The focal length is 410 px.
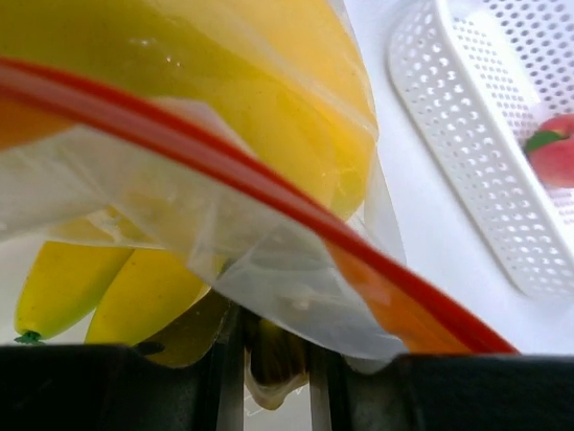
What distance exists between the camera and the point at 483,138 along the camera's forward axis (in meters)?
0.311

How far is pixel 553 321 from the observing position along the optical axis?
0.414m

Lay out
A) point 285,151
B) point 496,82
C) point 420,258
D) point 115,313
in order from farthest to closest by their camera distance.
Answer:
point 496,82, point 420,258, point 115,313, point 285,151

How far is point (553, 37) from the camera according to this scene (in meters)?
0.430

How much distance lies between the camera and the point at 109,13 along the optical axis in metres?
0.081

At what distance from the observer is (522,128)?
0.450m

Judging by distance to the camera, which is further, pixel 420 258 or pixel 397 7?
pixel 397 7

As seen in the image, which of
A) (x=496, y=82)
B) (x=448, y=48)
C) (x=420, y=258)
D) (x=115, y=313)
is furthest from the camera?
(x=496, y=82)

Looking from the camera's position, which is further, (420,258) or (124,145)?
(420,258)

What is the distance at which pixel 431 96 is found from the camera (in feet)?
1.087

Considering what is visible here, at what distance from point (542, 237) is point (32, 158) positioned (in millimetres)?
352

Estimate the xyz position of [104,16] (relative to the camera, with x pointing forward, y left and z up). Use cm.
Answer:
(8.0, 3.6, 3.9)

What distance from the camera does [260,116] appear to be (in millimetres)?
101

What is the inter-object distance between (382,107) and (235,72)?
28.4cm

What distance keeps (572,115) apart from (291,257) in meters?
0.442

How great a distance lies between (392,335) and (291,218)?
1.25 inches

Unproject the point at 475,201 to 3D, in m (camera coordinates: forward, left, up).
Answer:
(0.361, -0.168, 0.012)

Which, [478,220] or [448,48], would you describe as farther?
[478,220]

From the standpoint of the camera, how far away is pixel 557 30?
1.394 ft

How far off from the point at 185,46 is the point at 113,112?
0.026 metres

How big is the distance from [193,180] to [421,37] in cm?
29.0

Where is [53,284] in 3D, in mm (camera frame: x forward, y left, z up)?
(152, 87, -25)

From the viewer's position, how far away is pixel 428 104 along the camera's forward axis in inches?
13.35
